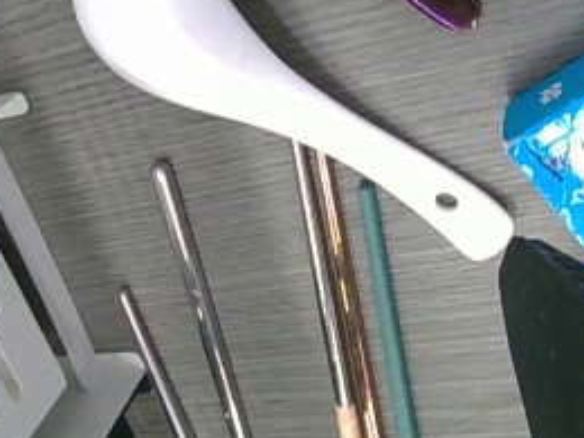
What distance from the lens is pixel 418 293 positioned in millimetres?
259

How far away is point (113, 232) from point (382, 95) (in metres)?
0.10

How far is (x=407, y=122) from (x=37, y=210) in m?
0.13

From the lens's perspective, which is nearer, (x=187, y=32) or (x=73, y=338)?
(x=187, y=32)

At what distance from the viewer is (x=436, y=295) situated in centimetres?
25.8

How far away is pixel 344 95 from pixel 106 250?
0.328ft

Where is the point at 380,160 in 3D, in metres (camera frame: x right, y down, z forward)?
(0.023, -0.016, 0.233)

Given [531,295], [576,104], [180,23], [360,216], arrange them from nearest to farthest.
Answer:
[531,295], [576,104], [180,23], [360,216]

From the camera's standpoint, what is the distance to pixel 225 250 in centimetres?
27.1

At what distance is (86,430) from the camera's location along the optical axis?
28.4 cm

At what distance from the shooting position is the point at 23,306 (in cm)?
26.9

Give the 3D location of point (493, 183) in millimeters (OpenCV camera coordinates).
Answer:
(53, -10, 234)

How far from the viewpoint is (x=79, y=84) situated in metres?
0.25

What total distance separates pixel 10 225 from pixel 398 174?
0.12 meters

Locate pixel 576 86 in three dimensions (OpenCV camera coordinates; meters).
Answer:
(0.063, -0.030, 0.197)

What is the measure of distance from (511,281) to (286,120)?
0.09 meters

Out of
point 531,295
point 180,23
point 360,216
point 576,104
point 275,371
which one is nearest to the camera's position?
point 531,295

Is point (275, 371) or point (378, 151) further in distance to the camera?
point (275, 371)

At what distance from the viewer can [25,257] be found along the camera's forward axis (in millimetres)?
282

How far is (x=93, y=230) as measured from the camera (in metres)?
0.28

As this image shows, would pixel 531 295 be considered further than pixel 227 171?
No

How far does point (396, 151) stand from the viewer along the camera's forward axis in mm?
231

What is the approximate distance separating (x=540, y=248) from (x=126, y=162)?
0.508ft
